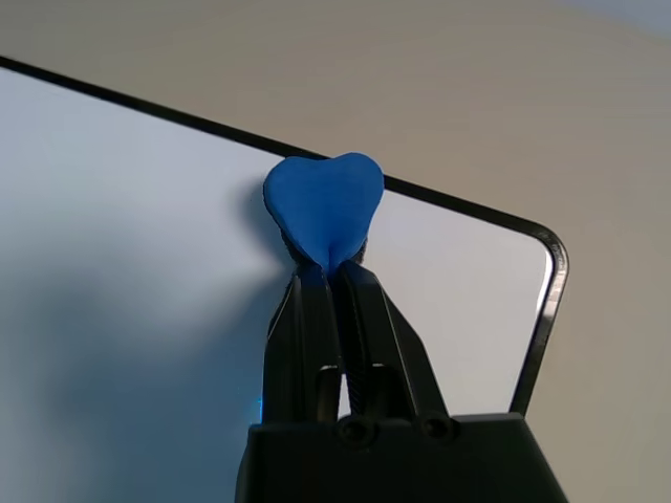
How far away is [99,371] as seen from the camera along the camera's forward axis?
16.3 centimetres

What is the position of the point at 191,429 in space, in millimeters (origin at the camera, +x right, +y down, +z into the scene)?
(-54, 70, 161)

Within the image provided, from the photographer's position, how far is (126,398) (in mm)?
162

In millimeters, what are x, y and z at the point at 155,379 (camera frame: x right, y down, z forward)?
(-69, 51, 163)

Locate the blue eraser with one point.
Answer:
[322,204]

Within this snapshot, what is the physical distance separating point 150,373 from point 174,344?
1.5 cm

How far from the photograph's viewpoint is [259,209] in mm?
171

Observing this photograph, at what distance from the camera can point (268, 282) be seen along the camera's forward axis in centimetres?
16.7

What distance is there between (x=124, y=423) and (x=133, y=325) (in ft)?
0.126

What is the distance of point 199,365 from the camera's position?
16.3 cm

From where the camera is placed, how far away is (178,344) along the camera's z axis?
0.164 meters

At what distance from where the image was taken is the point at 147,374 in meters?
0.163

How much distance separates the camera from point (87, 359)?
164 mm
